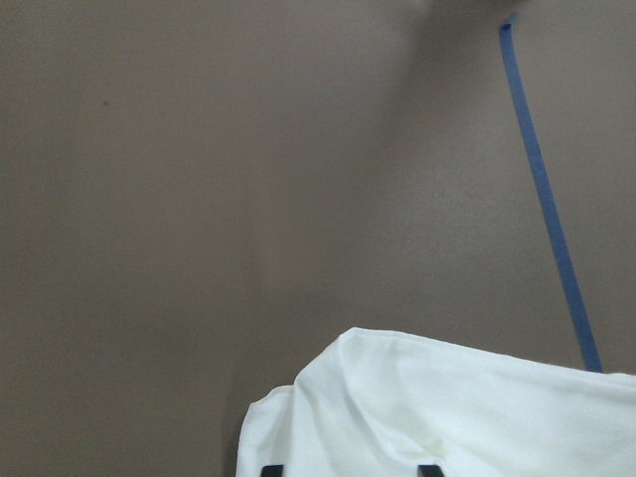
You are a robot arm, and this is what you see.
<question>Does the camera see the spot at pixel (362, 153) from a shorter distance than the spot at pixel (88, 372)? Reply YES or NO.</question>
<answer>NO</answer>
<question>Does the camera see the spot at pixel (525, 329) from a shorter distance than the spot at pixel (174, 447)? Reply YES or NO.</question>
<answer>NO</answer>
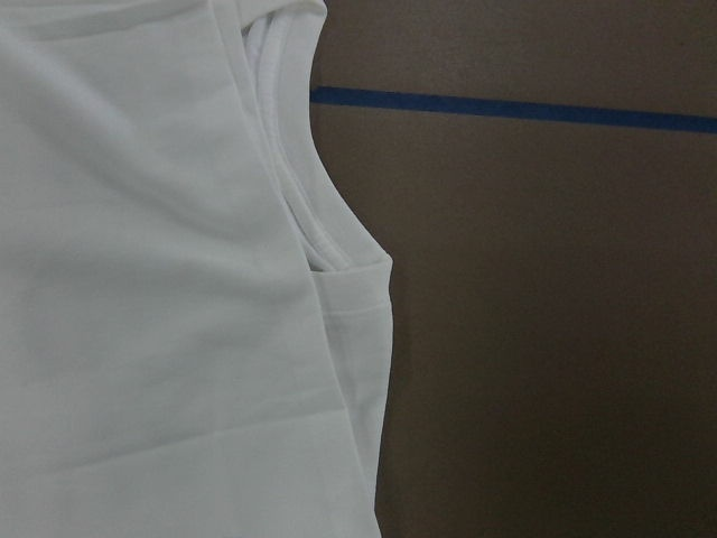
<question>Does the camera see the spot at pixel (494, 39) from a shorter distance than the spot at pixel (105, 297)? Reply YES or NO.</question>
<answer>NO</answer>
